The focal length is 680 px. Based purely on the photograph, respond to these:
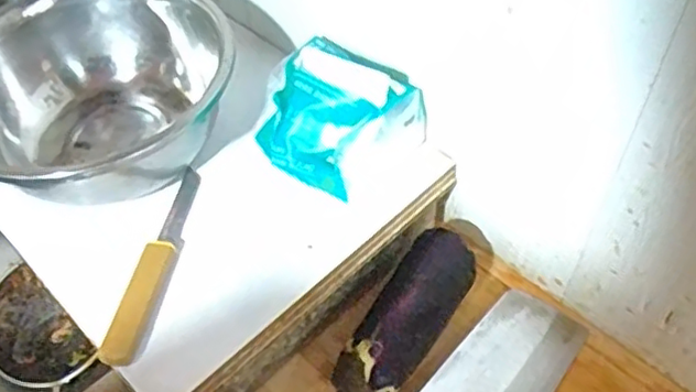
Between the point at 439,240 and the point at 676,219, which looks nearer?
the point at 676,219

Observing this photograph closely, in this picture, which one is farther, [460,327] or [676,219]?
[460,327]

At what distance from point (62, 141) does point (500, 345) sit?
1.379 ft

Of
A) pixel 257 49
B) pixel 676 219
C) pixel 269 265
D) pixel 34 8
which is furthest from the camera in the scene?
pixel 257 49

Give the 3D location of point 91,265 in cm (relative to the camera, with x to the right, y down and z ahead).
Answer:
(-25.8, 7.0, 68.2)

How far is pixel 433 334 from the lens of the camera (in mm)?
520

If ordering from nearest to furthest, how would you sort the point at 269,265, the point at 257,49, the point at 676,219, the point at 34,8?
1. the point at 676,219
2. the point at 269,265
3. the point at 34,8
4. the point at 257,49

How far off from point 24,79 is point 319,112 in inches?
10.50

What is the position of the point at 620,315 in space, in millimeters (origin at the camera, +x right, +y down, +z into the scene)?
(210, 92, 521)

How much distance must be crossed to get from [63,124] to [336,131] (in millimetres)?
263

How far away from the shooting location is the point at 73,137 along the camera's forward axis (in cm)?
59.9

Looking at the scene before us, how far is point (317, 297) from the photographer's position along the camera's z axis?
51.0cm

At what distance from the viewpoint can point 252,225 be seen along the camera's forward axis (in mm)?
535

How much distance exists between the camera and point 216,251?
518mm

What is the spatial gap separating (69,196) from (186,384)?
0.590ft

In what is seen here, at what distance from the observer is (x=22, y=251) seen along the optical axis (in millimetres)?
643

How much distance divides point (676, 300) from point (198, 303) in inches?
13.18

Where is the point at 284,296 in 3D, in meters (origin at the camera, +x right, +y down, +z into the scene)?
(-0.046, 0.073, 0.491)

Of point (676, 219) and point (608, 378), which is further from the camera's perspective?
point (608, 378)

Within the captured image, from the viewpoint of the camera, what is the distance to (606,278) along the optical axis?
0.51 metres

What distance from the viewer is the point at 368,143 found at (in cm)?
52.9

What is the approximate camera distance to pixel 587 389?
514 mm

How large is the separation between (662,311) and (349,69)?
0.29 meters
